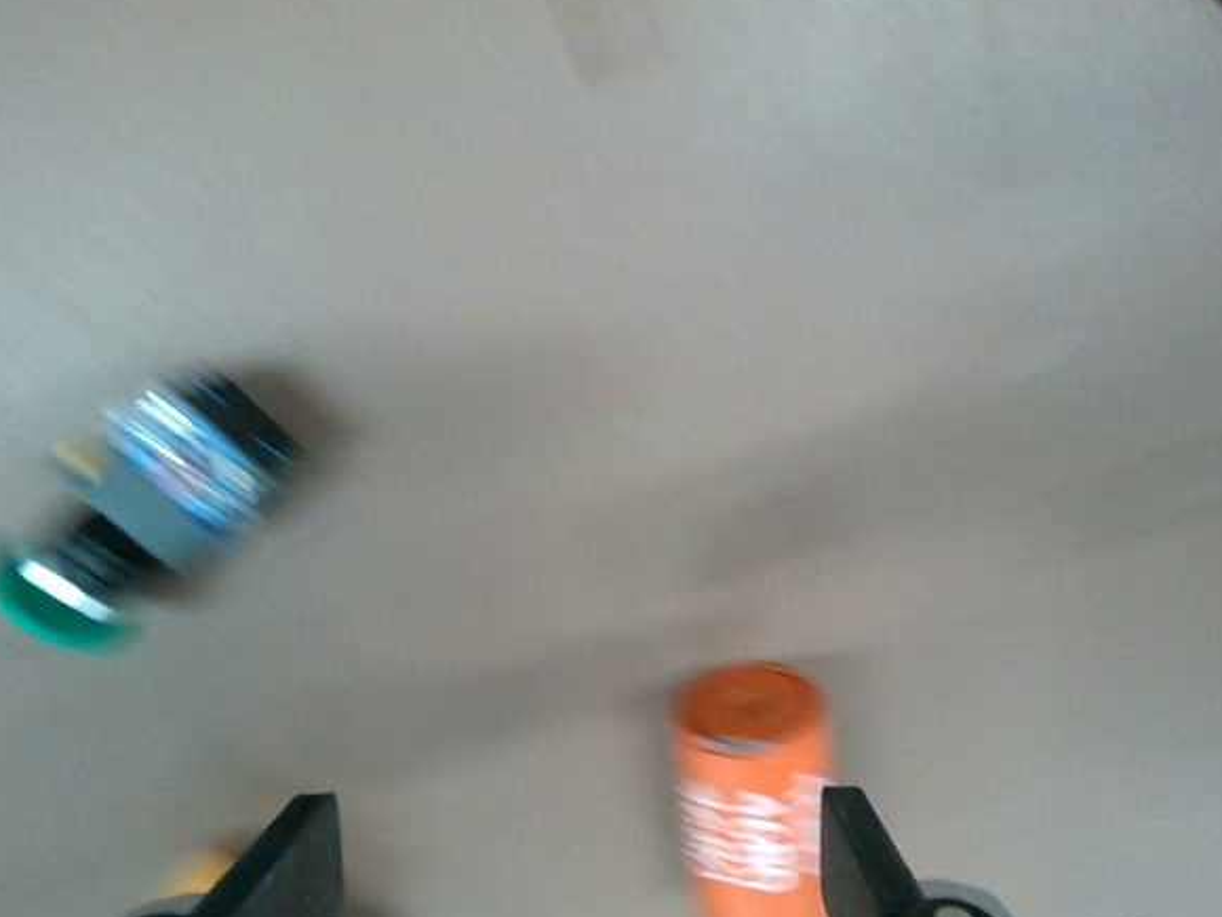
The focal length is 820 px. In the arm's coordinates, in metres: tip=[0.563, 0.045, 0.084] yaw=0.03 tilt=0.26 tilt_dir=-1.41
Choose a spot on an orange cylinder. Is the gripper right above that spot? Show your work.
Orange cylinder: pixel (749, 722)
Spot straight below the gripper: (592, 596)
Error right in the image: about 0.045 m
Error up in the image: about -0.027 m
Image right, in the arm's axes = (cos(yaw), sin(yaw)) = (cos(0.03), sin(0.03)) = (1.000, 0.030)
Image up, in the arm's axes = (-sin(yaw), cos(yaw)) = (-0.030, 1.000)
Move = error right * image right + error up * image up = 0.045 * (1.000, 0.030) + (-0.027) * (-0.030, 1.000) = (0.046, -0.026) m
Goal = tip + move = (0.563, 0.045) + (0.046, -0.026) = (0.609, 0.019) m
Length of the move = sqrt(0.046^2 + (-0.026)^2) = 0.053 m
Lined up (within 0.02 m)? 0.053 >= 0.02, so no
